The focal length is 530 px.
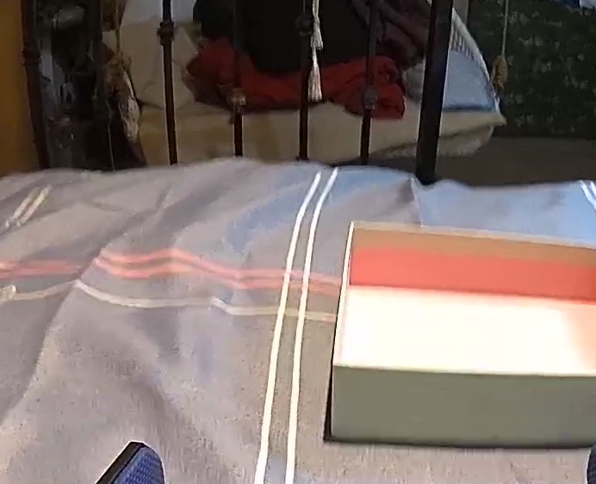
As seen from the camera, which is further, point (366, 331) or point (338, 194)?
point (338, 194)

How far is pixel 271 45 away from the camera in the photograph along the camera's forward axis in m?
1.44

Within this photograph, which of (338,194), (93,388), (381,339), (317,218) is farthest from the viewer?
(338,194)

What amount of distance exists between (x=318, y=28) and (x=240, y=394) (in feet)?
2.36

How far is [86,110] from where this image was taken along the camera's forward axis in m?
1.98

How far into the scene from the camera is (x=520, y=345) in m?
0.31

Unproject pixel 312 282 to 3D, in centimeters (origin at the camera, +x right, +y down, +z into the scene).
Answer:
(1.0, 2.9, 37.0)

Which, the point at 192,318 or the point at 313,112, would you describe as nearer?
the point at 192,318

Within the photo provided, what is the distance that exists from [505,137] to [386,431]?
244.6 centimetres

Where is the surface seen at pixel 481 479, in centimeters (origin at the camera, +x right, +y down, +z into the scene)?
(8.2, 10.8, 21.4)

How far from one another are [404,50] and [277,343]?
142.1 centimetres

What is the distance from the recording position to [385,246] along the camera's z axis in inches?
13.94

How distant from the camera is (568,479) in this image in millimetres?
208

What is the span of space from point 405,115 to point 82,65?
1423 millimetres

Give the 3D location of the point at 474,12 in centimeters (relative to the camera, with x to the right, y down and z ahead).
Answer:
(75.4, -105.6, 213.9)

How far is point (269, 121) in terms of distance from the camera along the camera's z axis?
4.336 ft

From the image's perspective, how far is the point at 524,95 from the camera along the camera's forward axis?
2318 millimetres

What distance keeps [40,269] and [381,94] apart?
46.06 inches

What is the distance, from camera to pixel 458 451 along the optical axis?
9.09 inches

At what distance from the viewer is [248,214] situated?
1.395 feet

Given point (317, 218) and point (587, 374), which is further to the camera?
point (317, 218)

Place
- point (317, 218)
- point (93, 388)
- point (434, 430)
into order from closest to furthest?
point (434, 430), point (93, 388), point (317, 218)

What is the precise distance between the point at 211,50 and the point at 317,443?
1366 mm
